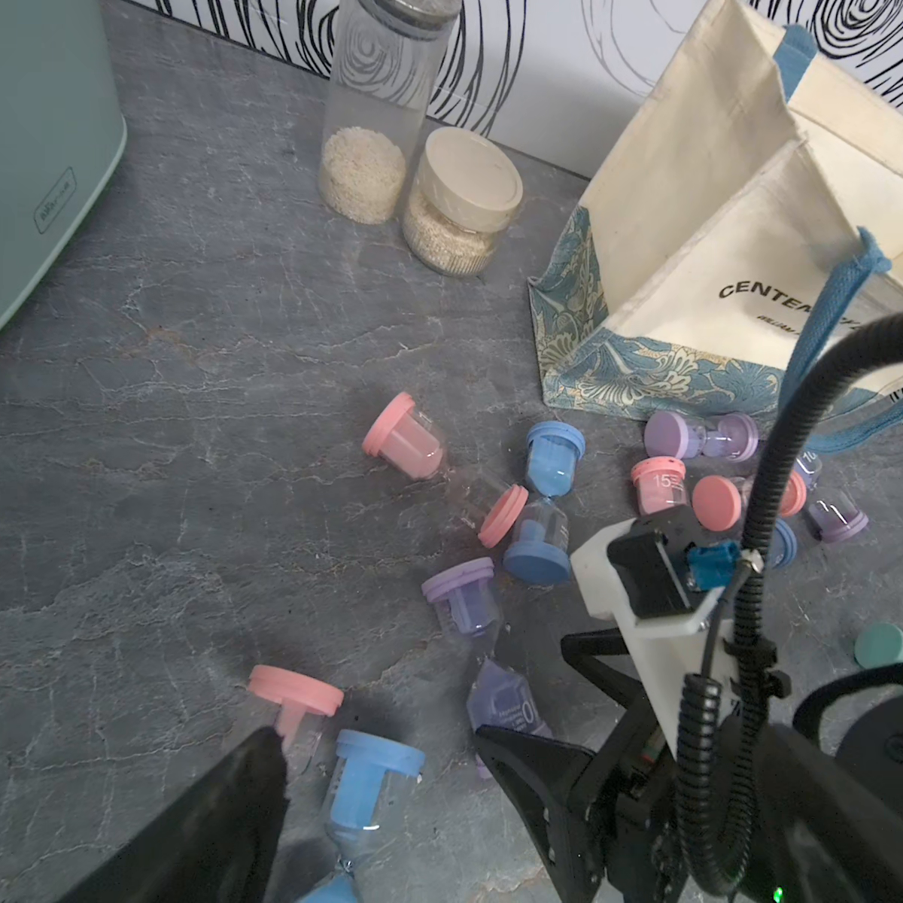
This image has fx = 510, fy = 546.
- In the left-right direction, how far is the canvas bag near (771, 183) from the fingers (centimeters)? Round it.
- right by 13 centimeters
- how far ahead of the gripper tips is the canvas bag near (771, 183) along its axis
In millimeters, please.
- 230 millimeters
